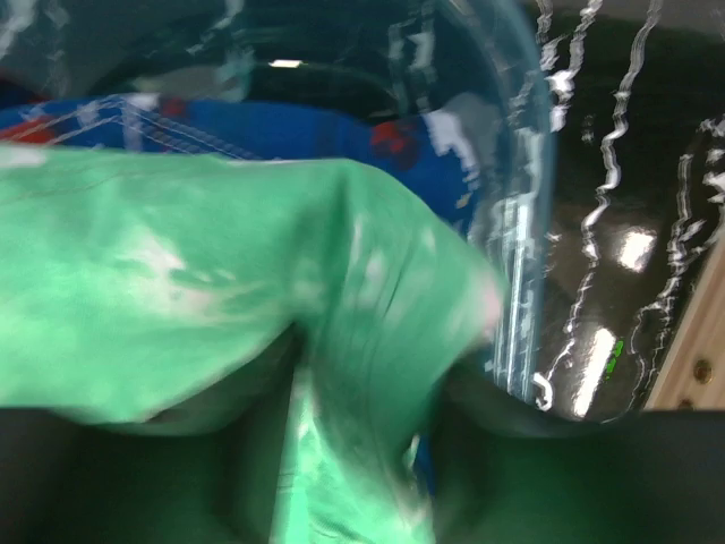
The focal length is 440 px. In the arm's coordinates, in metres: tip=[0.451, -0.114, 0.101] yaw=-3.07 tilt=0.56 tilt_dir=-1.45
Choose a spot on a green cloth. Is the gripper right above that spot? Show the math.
Green cloth: pixel (171, 261)
Going straight down, the gripper lands at: (358, 333)
Offset right in the picture ~ -0.055 m
Offset up in the picture ~ 0.027 m
Picture right, in the arm's axes = (cos(yaw), sin(yaw)) = (cos(-3.07), sin(-3.07)) = (-0.997, -0.072)
Picture up, in the arm's axes = (-sin(yaw), cos(yaw)) = (0.072, -0.997)
Move = offset right * picture right + offset up * picture up = -0.055 * (-0.997, -0.072) + 0.027 * (0.072, -0.997) = (0.057, -0.023) m
New position = tip + move = (0.451, -0.114) + (0.057, -0.023) = (0.508, -0.137) m
Distance to move = sqrt(0.057**2 + (-0.023)**2) = 0.061 m
Lined up (within 0.02 m)? 0.061 >= 0.02, so no
